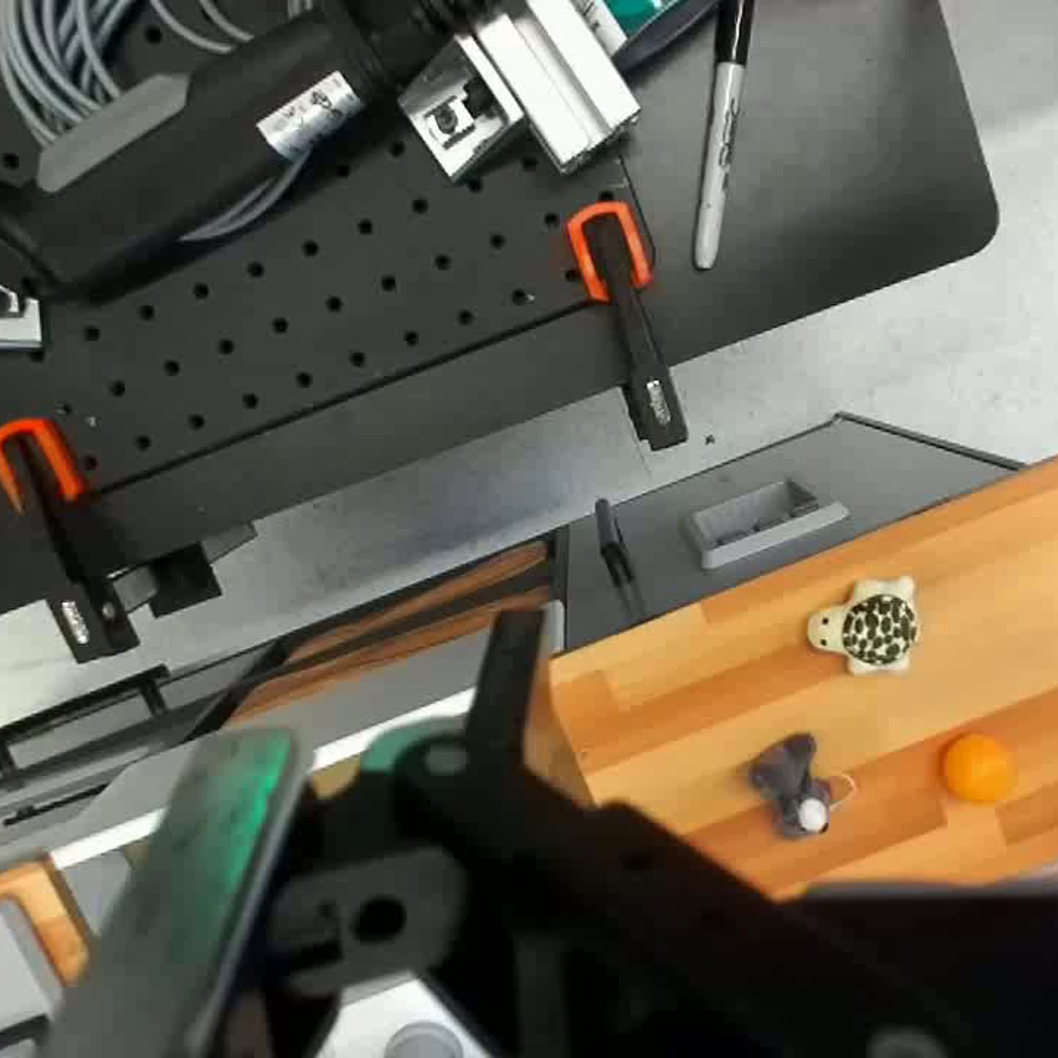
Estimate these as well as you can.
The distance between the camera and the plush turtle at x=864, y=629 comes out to 65.9 cm.
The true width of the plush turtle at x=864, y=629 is 6.8 cm.
